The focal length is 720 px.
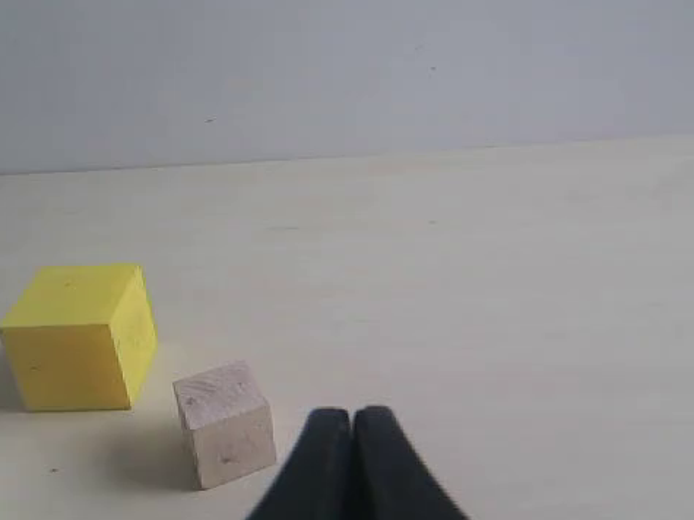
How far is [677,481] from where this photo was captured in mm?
344

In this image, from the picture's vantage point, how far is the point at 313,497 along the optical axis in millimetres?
87

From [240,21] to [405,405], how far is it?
0.374m

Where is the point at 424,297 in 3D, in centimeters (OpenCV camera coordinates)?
(5.1, 2.4, 47.0)

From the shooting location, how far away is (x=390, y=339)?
1.414 feet

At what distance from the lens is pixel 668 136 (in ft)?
2.258

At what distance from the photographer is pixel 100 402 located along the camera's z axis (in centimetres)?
38.3

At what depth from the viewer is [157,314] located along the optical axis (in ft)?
1.492

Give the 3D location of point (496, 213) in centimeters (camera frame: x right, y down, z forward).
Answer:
(11.7, -3.6, 56.5)

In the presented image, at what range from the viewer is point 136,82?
0.626m

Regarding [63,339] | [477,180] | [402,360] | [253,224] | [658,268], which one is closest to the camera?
[63,339]

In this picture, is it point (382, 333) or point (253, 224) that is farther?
point (253, 224)

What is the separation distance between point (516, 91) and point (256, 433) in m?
0.436

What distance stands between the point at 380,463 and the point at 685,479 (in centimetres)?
30.5

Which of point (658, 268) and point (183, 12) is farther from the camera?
point (183, 12)

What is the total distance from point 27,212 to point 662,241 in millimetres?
486

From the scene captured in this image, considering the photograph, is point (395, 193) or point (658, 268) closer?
point (658, 268)

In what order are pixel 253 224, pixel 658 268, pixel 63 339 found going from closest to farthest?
pixel 63 339 → pixel 658 268 → pixel 253 224

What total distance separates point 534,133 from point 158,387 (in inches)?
17.31

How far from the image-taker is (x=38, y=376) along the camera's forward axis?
0.377m

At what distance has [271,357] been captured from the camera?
418 mm

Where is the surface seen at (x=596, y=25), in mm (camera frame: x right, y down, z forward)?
(215, -202, 628)

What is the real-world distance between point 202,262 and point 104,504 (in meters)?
0.206
